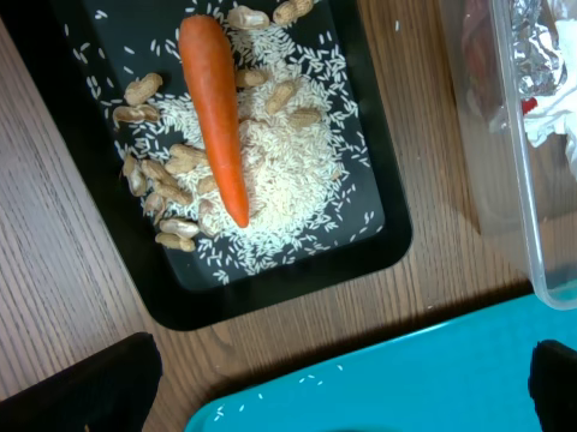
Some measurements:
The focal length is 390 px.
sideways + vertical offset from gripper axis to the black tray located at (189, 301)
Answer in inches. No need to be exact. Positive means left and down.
5, 4
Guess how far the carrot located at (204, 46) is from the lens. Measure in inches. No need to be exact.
9
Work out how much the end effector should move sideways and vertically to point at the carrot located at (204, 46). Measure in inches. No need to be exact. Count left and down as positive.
3, -2
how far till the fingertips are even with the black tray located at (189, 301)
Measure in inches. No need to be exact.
6
